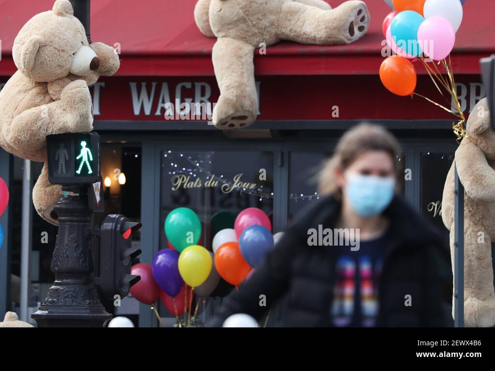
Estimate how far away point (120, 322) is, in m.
7.043
